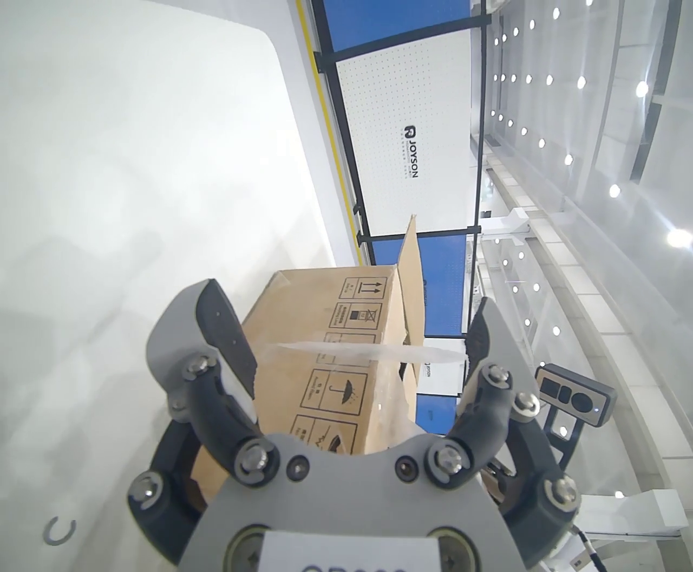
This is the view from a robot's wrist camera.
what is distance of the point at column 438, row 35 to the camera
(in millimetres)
It's 1607 mm away.
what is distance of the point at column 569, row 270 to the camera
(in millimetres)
It's 6263 mm away.
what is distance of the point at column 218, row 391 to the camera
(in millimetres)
It's 75 mm away.
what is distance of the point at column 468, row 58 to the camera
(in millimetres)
It's 1649 mm away.
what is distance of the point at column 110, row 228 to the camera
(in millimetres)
It's 166 mm away.
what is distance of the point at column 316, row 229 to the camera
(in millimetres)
It's 462 mm away.
